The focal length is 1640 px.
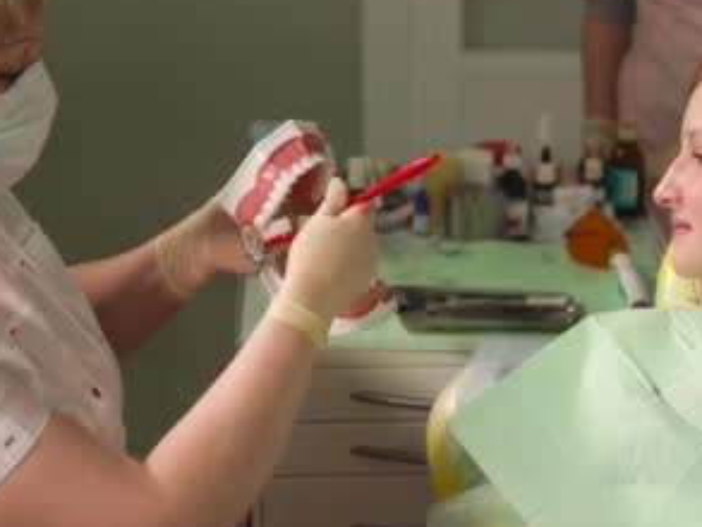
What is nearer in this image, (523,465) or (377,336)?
(523,465)

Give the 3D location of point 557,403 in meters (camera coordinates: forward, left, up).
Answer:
(1.58, -0.20, -0.13)

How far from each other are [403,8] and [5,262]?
150cm

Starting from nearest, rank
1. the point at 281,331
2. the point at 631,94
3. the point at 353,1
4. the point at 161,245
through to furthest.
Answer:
the point at 281,331
the point at 161,245
the point at 631,94
the point at 353,1

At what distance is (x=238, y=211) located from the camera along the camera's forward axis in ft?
5.57

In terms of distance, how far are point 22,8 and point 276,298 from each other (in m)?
0.32

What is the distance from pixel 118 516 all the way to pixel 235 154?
5.93 ft

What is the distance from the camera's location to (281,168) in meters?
1.66

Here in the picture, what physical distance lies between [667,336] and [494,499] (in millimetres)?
230

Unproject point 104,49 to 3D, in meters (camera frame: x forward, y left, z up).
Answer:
(2.93, 0.44, 0.38)

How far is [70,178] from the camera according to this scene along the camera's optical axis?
2997 mm

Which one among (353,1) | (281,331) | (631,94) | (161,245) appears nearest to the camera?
(281,331)

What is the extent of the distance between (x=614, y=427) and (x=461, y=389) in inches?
8.1

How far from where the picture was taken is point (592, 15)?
2.48 meters

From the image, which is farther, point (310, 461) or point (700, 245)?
point (310, 461)

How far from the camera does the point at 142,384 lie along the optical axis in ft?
10.1

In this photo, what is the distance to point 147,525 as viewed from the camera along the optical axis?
4.05 ft

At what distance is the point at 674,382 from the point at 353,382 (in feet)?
1.63

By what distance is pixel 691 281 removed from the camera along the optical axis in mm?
1687

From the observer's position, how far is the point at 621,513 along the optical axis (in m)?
1.43

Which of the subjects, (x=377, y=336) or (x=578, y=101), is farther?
(x=578, y=101)

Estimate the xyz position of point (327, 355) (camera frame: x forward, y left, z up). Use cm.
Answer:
(192, 3, -11)

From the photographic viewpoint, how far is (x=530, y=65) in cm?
287
